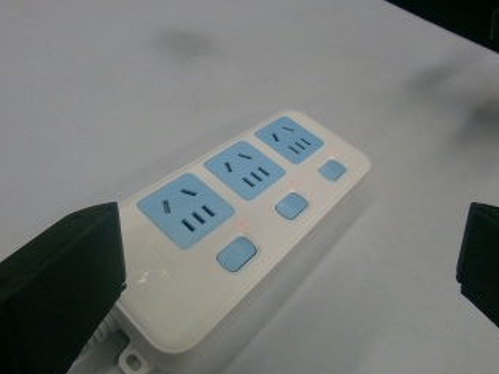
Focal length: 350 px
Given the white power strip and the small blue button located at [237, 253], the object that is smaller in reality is the small blue button.
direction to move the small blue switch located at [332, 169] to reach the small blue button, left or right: left
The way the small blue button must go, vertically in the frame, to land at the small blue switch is up.
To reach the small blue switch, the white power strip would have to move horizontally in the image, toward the right.
